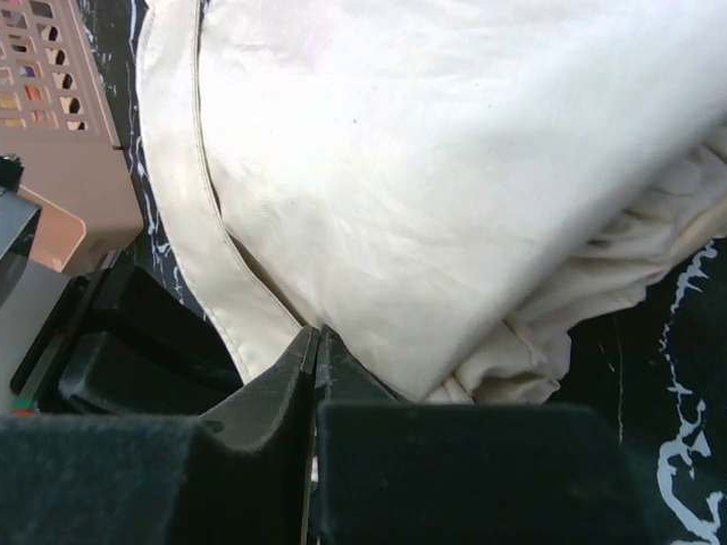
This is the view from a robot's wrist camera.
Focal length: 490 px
From where the picture was taken, the spot at (26,321) is about sixteen centimetres away.
The depth at the spot at (50,34) is thirty-eight centimetres.
Of the spot at (60,459) and the spot at (319,265), the more distant from the viewpoint is the spot at (319,265).
The straight-line distance between the spot at (319,265) and the spot at (169,499) is eleven centimetres.
The estimated depth of the spot at (357,491) from the camera is three centimetres.
The photo places the spot at (372,211) at a depth of thirteen centimetres.
